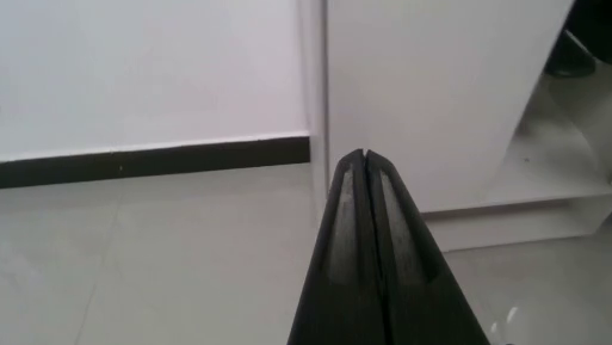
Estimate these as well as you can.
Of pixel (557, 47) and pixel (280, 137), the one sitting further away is pixel (280, 137).
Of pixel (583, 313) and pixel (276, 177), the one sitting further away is pixel (276, 177).
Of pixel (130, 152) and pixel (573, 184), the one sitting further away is pixel (130, 152).
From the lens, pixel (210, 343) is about 517 millimeters away.
